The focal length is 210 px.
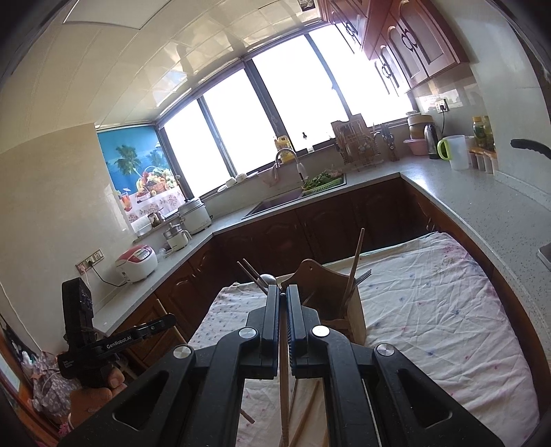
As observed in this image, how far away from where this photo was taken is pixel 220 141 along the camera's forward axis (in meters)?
2.053

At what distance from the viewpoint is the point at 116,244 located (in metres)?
1.340

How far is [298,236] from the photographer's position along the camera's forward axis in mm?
1451

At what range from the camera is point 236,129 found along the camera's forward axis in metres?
1.975

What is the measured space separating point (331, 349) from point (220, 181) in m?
2.396

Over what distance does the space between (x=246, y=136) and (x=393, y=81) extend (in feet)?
4.875

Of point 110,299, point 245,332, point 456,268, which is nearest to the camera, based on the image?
point 245,332

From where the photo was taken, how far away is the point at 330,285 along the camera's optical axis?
33.8cm

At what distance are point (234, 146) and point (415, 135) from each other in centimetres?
172.8

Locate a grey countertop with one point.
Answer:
(482, 206)

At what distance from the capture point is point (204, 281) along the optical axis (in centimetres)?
144.5

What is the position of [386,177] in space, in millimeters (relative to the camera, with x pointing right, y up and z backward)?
(628, 347, -1108)

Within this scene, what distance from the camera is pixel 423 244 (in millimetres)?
493

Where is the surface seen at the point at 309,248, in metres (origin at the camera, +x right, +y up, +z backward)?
(0.205, -0.084, -1.468)

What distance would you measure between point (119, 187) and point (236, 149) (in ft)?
4.164

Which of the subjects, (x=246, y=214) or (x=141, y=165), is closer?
(x=246, y=214)

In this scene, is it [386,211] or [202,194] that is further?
[202,194]

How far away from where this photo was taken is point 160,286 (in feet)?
3.613
